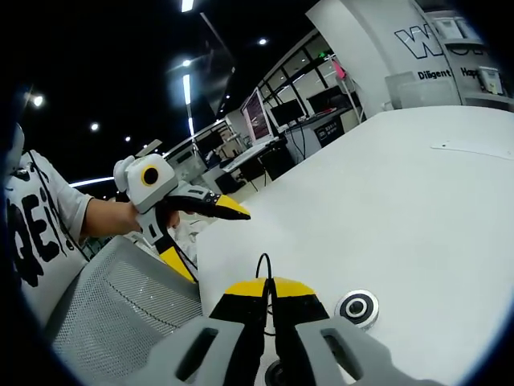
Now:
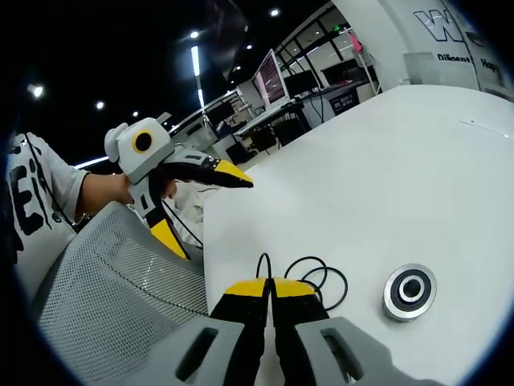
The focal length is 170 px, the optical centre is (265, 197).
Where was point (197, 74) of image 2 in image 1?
[187, 102]
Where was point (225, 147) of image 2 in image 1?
[214, 177]
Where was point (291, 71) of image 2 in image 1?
[279, 101]
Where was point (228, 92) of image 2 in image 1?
[217, 120]
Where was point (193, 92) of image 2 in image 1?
[184, 120]
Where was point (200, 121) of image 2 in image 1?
[190, 149]
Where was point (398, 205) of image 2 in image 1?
[358, 241]
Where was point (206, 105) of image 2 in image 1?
[195, 134]
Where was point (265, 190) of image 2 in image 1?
[250, 229]
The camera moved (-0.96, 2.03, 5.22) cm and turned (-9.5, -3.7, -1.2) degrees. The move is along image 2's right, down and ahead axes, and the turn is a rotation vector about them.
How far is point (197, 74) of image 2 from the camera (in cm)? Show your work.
Match in image 1: (187, 102)
Lens distortion: too large to triangulate
Depth by eye: about 259.7 cm
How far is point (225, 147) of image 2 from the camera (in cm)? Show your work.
Match in image 1: (214, 177)
Lens distortion: small
Corrected for the turn = (214, 177) rotated by (9.5, 3.7, 1.2) degrees = (225, 147)
Shift in x = 225 - 225 = 0 px, too small to triangulate
Depth by eye: about 352.2 cm
